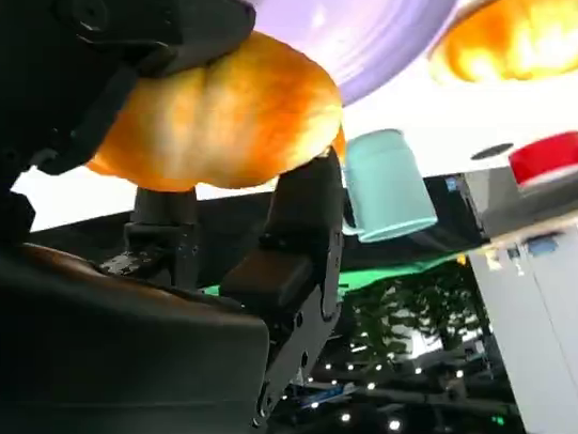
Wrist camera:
Input: I'm trying to figure out how much farther back pixel (463, 386) is than the plate at (360, 9). Any idea?
a. 4.3 m
b. 2.4 m
Output: a
Input: Range to pixel (496, 213)?
a. 1.3 m
b. 3.0 m
c. 2.0 m
Output: c
Input: The plate at (360, 9) is how far from pixel (349, 214)?
a. 0.2 m
b. 0.1 m
Output: a
Input: Can you measure pixel (532, 293) to pixel (496, 213)?
a. 0.7 m
b. 0.5 m
c. 1.0 m
Output: b
Input: Distance of pixel (562, 78) relative to pixel (463, 386)?
a. 1.1 m
b. 0.5 m
c. 4.8 m
d. 2.3 m
Output: c
Input: dist pixel (526, 104) to pixel (375, 299)?
a. 5.7 m
b. 8.3 m
c. 3.9 m
Output: c
Input: Tell me how far into the scene pixel (532, 293) sits, measured from the camera.
a. 2.1 m
b. 1.3 m
Output: a
